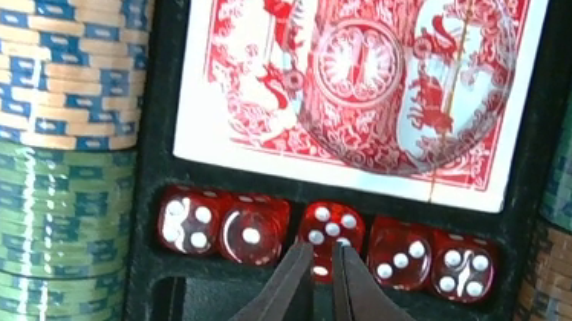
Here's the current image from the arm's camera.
(1) I'm about to grab the red dice at 398,259. How wide is it? Measure in mm. Roughly is fine.
Solution: around 17mm
(2) Where along the depth axis is the red dice at 398,259, counting from the camera? Measure in mm. Roughly is fine.
Solution: around 166mm
